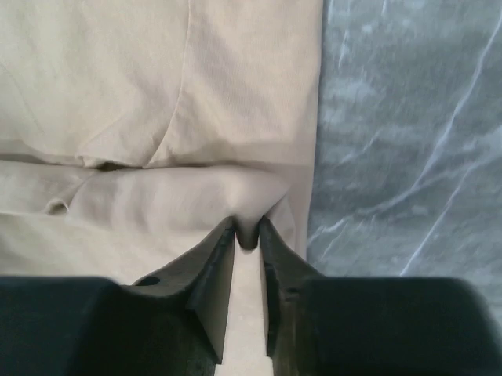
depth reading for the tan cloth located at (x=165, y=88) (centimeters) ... 16.6
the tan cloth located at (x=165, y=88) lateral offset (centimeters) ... left by 4.5
